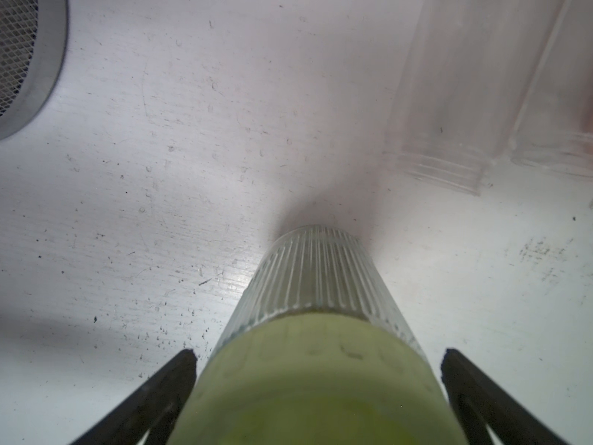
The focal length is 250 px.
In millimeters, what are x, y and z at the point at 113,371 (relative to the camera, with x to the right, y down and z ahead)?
(-155, 118, 228)

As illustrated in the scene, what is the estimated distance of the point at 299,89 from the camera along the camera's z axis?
16.7cm

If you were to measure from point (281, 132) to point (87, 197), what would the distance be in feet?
0.486

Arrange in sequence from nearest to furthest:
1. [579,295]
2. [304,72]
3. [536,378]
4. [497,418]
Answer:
[497,418] < [304,72] < [579,295] < [536,378]

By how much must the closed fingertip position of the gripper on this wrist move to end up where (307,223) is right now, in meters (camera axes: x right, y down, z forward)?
(0.000, -0.050, 0.093)

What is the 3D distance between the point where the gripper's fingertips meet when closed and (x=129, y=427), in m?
0.058

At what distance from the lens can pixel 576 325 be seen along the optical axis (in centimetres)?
19.5

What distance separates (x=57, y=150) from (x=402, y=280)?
0.874ft

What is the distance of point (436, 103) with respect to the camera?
0.163 meters

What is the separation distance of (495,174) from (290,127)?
153 millimetres

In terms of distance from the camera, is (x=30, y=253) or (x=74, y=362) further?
(x=74, y=362)

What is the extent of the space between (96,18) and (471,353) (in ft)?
1.183

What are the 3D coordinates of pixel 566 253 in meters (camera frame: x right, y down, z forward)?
(0.216, 0.023, 0.181)

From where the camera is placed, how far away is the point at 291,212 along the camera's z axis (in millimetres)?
187

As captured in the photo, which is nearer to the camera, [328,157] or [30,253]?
[328,157]

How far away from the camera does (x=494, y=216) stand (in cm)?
17.8

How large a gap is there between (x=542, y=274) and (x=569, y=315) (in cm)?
4.8

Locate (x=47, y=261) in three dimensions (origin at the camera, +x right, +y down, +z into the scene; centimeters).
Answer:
(-18.8, 2.8, 20.8)

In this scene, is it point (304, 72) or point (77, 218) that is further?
point (77, 218)

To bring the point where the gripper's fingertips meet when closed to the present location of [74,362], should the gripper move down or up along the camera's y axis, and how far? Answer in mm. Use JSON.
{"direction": "down", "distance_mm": 60}

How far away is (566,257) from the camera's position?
182mm

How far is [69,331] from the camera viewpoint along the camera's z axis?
8.71 inches

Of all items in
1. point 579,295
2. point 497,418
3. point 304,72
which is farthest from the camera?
point 579,295

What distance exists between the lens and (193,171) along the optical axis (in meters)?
0.185

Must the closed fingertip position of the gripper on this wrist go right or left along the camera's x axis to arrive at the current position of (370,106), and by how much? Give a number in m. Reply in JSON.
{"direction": "right", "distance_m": 0.043}

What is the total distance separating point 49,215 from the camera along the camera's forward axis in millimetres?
199

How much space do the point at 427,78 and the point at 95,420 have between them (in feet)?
1.242
